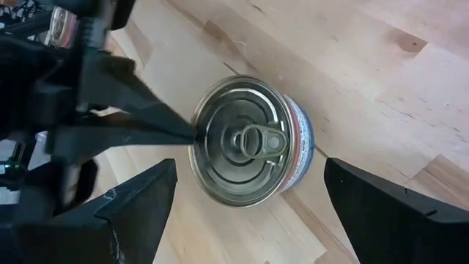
Operator: Robot, is the silver-lidded tin near (251, 151) under 20 mm from your finger tips?
Robot: nope
